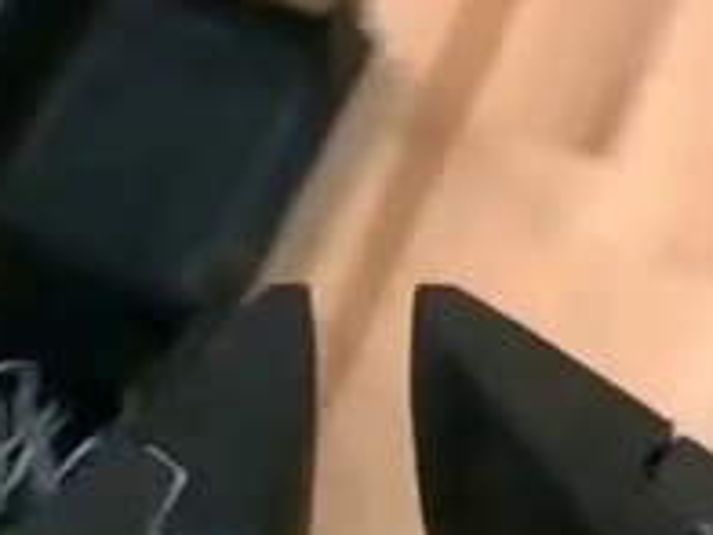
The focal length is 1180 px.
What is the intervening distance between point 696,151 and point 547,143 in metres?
0.041

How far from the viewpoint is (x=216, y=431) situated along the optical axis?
0.250 feet

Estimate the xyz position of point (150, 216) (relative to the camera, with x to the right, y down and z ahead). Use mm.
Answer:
(-59, -15, 334)

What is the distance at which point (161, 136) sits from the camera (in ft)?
1.129

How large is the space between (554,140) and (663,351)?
0.215 ft

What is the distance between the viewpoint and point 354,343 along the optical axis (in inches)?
12.84

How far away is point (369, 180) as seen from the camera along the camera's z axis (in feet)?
1.115

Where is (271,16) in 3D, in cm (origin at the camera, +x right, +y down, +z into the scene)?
(-2.6, -7.6, 35.2)

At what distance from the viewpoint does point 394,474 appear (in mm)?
315

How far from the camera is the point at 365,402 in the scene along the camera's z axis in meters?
0.322

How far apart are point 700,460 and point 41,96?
30.7cm

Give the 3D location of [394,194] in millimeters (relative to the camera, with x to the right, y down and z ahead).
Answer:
(10, -21, 338)

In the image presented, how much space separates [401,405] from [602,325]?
5.7 cm

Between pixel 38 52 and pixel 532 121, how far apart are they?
0.151 metres

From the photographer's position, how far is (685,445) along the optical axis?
7.7cm

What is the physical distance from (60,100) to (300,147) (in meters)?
0.076

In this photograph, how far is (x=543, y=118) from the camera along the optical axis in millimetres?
340

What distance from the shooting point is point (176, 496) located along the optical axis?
0.068 metres
